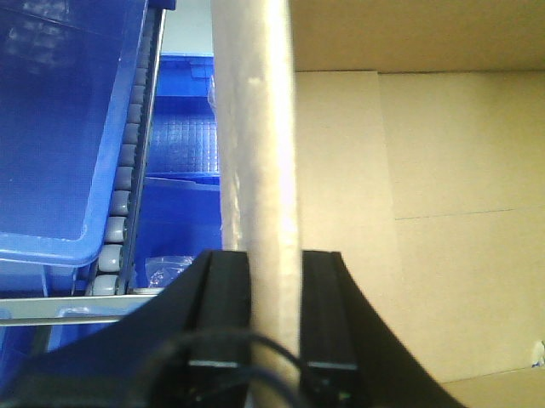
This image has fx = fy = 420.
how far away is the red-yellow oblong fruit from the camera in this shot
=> can't see any red-yellow oblong fruit
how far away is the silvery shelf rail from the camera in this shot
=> 438 mm
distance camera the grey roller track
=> 527 mm
